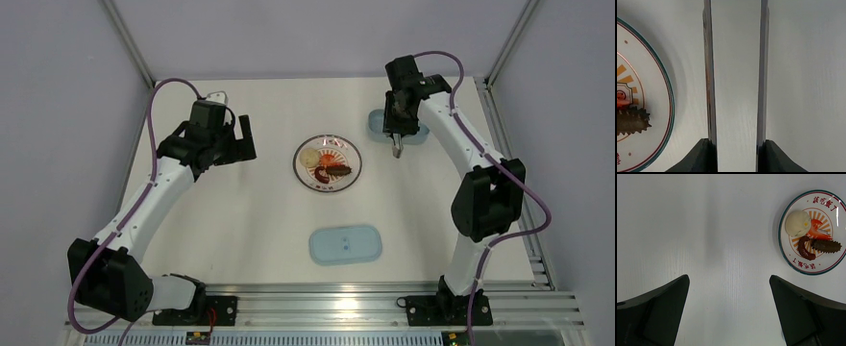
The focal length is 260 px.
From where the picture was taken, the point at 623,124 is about 0.282 m away.
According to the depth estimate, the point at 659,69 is 0.271 m from the camera.
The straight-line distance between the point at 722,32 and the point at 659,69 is 0.075 m.
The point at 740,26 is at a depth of 0.276 m.
